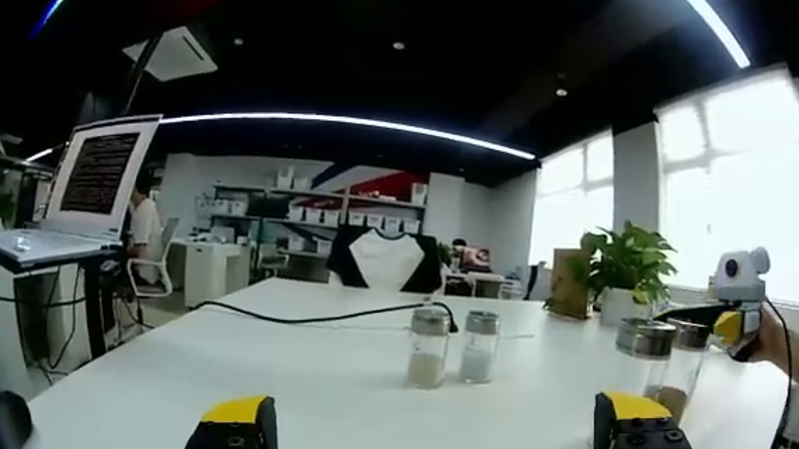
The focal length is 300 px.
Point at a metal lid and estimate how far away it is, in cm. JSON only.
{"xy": [645, 338], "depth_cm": 19.0}
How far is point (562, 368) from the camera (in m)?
0.44
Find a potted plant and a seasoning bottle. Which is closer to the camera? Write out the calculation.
Potted plant: at (629, 264), depth ≈ 82.4 cm
Seasoning bottle: at (430, 324), depth ≈ 33.5 cm
Depths: 33.5 < 82.4
Closer to the camera: seasoning bottle
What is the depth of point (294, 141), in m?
4.52
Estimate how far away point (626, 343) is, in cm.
20.4
